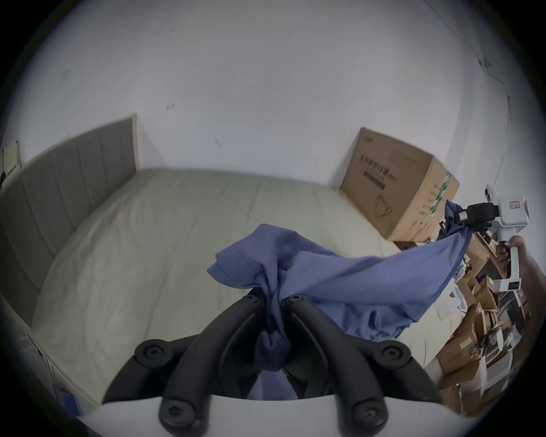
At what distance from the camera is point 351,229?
72.3 centimetres

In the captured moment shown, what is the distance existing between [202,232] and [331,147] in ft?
3.194

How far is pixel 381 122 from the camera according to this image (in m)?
0.891

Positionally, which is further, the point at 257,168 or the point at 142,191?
the point at 257,168

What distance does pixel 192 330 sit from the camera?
0.267 metres

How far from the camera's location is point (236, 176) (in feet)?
3.100

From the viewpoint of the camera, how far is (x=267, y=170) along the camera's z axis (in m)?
1.048

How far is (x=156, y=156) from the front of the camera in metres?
0.847

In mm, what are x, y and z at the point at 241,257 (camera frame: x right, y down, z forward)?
(-25, 30, 122)

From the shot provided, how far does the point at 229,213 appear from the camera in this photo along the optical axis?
2.070 ft

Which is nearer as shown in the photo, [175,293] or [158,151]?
[175,293]

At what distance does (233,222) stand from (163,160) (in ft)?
2.534

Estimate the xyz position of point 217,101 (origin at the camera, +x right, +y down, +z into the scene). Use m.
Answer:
(-0.320, -0.678, 0.737)

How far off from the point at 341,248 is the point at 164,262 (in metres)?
0.611

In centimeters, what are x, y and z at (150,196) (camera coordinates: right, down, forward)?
(-58.2, -10.9, 61.4)

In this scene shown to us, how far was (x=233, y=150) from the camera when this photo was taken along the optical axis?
0.935 metres

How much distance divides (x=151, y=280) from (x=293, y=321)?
0.430m

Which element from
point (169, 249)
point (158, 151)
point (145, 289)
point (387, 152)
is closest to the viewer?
point (145, 289)

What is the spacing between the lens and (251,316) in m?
0.072

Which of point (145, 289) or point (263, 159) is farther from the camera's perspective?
point (263, 159)

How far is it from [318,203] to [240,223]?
1.536 feet

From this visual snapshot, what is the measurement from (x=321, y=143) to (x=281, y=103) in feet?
1.207

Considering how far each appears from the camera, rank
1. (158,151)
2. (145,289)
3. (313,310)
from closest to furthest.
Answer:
(313,310)
(145,289)
(158,151)
